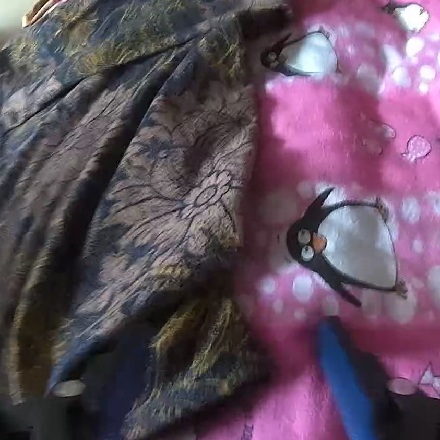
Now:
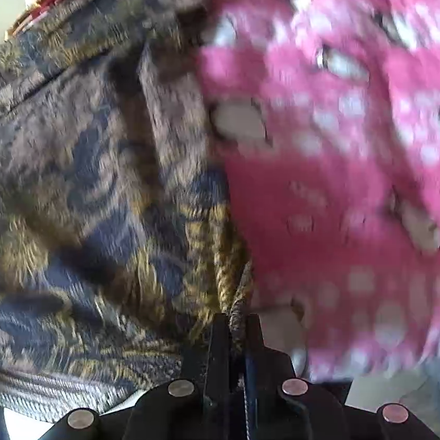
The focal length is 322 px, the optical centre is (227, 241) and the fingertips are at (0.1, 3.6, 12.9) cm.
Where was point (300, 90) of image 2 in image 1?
[436, 183]
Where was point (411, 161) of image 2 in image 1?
out of view
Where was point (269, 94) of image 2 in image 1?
[396, 186]
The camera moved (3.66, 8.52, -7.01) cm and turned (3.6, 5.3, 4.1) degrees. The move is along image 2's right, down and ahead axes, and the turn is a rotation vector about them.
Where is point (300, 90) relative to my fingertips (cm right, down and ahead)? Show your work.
Same point in image 1: (436, 183)
Lens distortion: too large to triangulate
Depth by eye ≈ 21.7 cm
Right of the camera ≈ 5.4 cm
Down from the camera ≈ -11.3 cm
From the fingertips = (right, down, depth) - fingertips = (5.4, -11.3, 21.7) - (0.1, 3.6, 12.9) = (5.3, -14.9, 8.8) cm
Would closing now pinch that exact spot? no
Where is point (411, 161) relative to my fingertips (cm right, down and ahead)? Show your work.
Same point in image 1: out of view, so can't triangulate
Depth by eye ≈ 19.0 cm
Right of the camera ≈ 12.6 cm
Down from the camera ≈ -5.5 cm
From the fingertips = (right, down, depth) - fingertips = (12.6, -5.5, 19.0) - (0.1, 3.6, 12.9) = (12.5, -9.1, 6.1) cm
Would closing now pinch that exact spot? no
